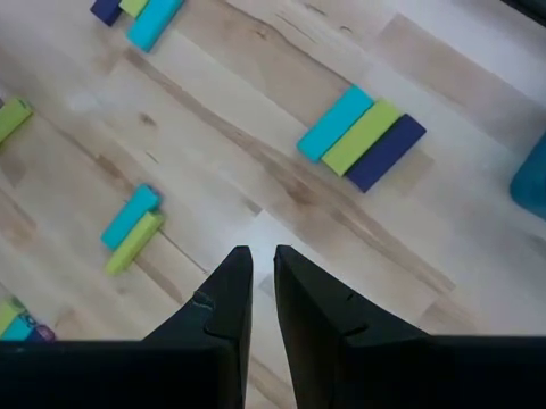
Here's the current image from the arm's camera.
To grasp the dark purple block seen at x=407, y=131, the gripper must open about 24 mm.
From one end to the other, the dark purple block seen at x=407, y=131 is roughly 75 mm.
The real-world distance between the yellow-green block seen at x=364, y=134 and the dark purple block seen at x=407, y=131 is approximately 36 mm.
